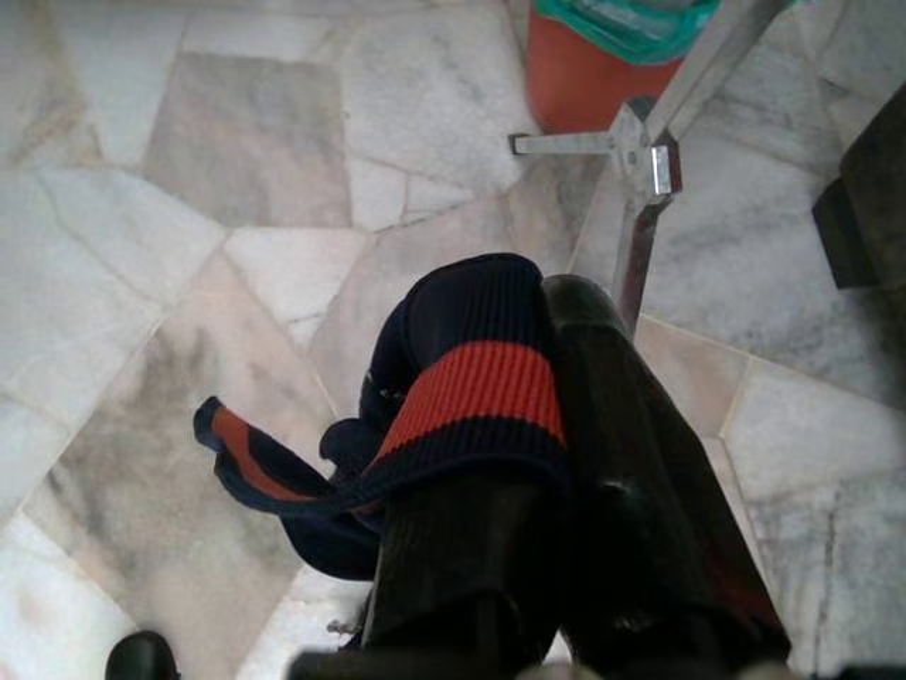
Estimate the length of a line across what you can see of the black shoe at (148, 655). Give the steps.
Physical size ≈ 6.5 cm
Opposite edges: (109, 655), (171, 655)
Size in pixels = 171 − 109 = 62 px
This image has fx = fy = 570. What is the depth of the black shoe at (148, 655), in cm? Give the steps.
Distance = focal length × physical size ÷ size in pixels = 570 × 6.5 ÷ 62 = 59.8 cm
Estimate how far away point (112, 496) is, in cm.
65.7
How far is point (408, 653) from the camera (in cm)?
6.4
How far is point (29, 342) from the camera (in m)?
0.697
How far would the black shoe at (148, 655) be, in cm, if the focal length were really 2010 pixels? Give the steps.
Distance = focal length × physical size ÷ size in pixels = 2010 × 6.5 ÷ 62 = 210.7 cm
